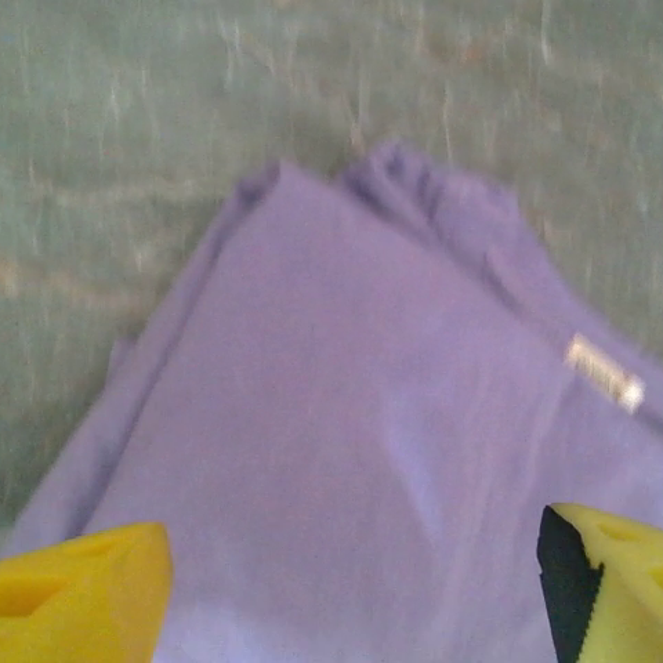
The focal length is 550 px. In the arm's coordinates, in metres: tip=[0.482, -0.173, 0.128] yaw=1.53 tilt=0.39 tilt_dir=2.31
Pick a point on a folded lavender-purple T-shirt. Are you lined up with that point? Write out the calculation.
Folded lavender-purple T-shirt: pixel (380, 415)
Spot straight below the gripper: (269, 377)
Offset right in the picture ≈ 0.042 m
Offset up in the picture ≈ -0.018 m
Picture right, in the arm's axes = (cos(yaw), sin(yaw)) = (cos(1.53), sin(1.53)) = (0.041, 0.999)
Picture up, in the arm's axes = (-sin(yaw), cos(yaw)) = (-0.999, 0.041)
Move = offset right × picture right + offset up × picture up = 0.042 × (0.041, 0.999) + (-0.018) × (-0.999, 0.041) = (0.020, 0.041) m
Target = tip + move = (0.482, -0.173) + (0.020, 0.041) = (0.502, -0.132) m
Distance to move = √(0.020² + 0.041²) = 0.046 m
Lined up (within 0.02 m)? 0.046 ≥ 0.02, so no
